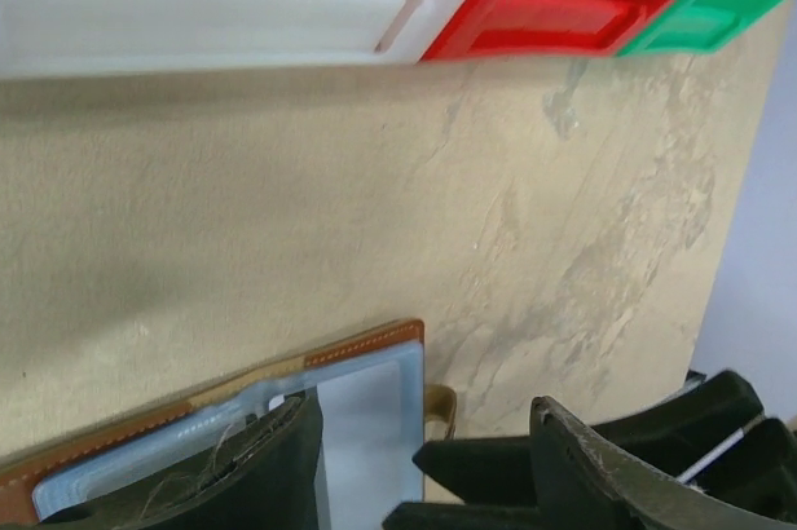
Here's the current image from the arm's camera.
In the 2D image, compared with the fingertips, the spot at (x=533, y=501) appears lower.
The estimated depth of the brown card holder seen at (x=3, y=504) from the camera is 14.6 centimetres.
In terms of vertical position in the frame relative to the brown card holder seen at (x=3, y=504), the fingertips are further up.
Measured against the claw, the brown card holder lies left.
